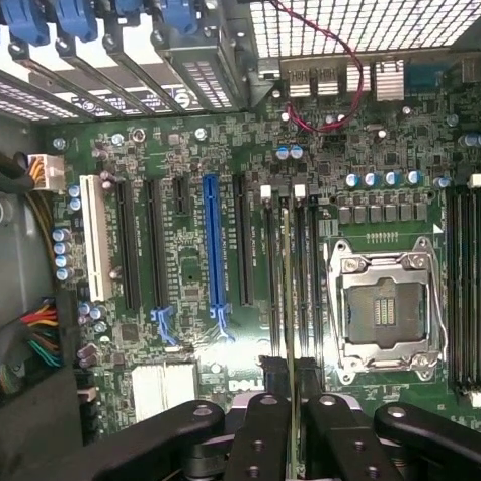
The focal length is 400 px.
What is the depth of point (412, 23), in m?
0.198
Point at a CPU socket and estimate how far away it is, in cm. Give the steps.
Position in the image: (388, 326)
Opposite edges: (384, 253), (389, 369)
Apparent size = √((389 - 384)² + (369 - 253)²) = 116 px
Physical size ≈ 8.3 cm
Distance from the camera = focal length · physical size / apparent size = 400 · 8.3 / 116 = 28.6 cm
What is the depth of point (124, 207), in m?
0.275
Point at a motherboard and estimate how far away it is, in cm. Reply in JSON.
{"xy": [226, 242], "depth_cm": 28.1}
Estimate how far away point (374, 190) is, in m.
0.274
